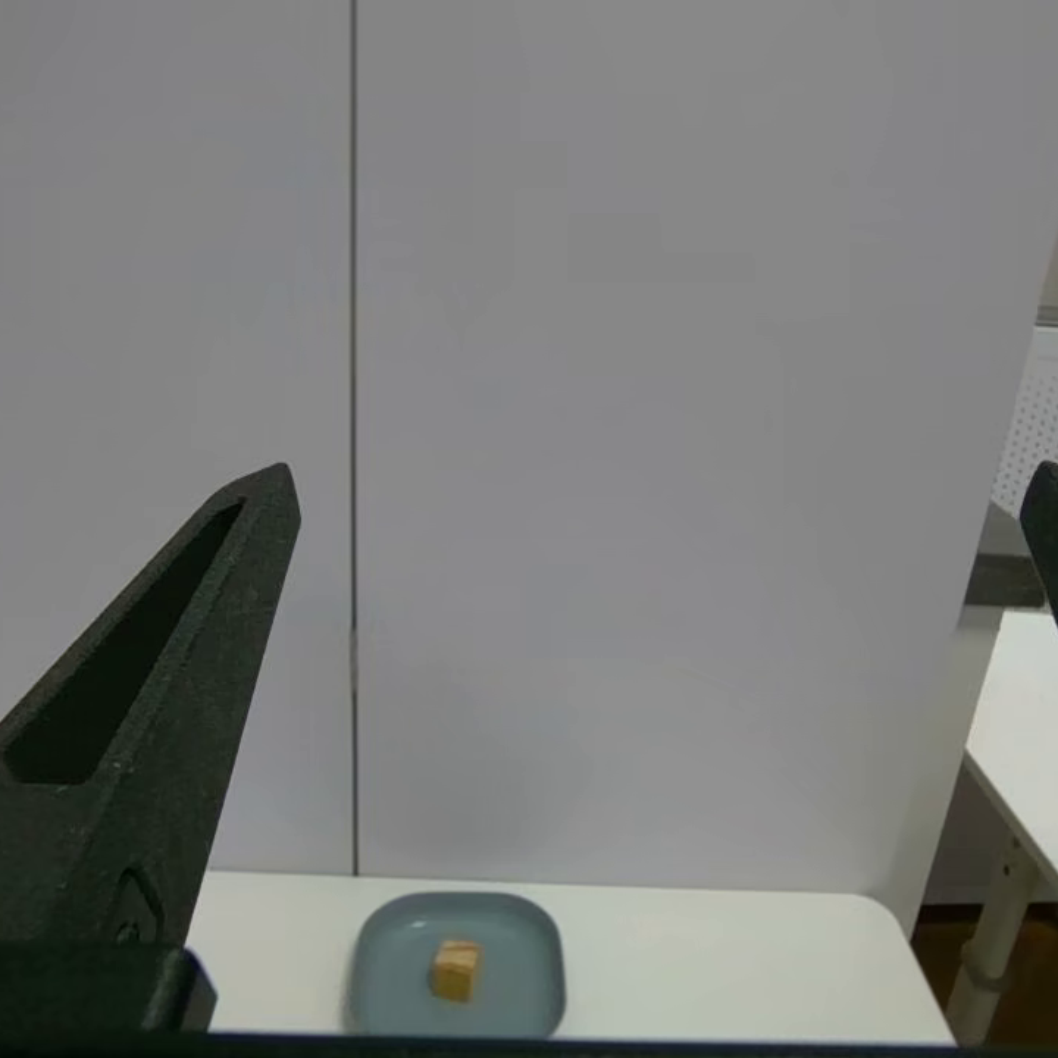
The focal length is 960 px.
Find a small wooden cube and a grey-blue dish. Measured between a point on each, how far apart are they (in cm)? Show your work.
Small wooden cube: at (459, 952), depth ≈ 61.2 cm
Grey-blue dish: at (517, 1004), depth ≈ 60.8 cm
Offset in the image plane ≈ 4.9 cm
Depth offset = 61.2 - 60.8 = 0.4 cm
Straight-line distance = sqrt(offset in the image plane^2 + depth offset^2) = sqrt(4.9^2 + 0.4^2) = 4.9 cm
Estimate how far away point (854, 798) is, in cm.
69.6
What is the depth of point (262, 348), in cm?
54.7
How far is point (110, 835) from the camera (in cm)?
7.0
